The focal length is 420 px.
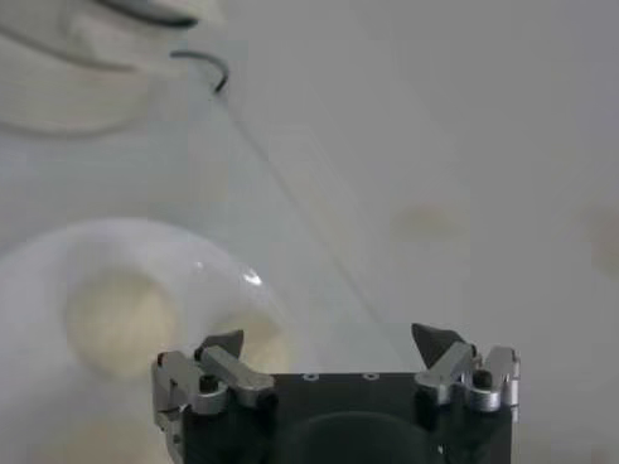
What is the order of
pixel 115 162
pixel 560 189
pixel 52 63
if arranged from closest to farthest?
1. pixel 52 63
2. pixel 115 162
3. pixel 560 189

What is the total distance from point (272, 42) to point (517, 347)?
0.55 metres

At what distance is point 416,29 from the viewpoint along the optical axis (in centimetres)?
54.0

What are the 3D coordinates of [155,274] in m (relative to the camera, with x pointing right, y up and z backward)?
(-0.138, -0.038, -0.374)

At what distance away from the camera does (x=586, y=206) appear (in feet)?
1.59

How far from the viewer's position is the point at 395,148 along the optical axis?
572 mm

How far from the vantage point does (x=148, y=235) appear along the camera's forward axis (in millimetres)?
376

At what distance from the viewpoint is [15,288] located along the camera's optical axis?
10.74 inches

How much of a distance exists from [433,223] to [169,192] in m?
0.34

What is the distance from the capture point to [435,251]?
572 millimetres

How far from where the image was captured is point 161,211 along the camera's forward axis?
44.7 centimetres

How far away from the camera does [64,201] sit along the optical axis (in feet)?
1.21

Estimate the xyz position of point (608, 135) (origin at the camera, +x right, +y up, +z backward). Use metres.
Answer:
(0.339, 0.109, -0.466)

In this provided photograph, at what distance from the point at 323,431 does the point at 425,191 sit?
1.554ft

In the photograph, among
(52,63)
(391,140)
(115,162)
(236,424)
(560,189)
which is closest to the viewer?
(236,424)

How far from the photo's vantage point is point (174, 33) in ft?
1.19

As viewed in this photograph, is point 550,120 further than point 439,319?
No

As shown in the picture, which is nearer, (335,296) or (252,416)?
(252,416)

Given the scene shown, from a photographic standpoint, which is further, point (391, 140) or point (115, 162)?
point (391, 140)

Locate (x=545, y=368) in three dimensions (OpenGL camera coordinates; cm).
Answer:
(31.0, -18.0, -53.7)

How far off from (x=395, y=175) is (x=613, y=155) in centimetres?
25.2

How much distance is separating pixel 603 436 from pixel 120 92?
0.69m

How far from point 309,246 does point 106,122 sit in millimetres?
318
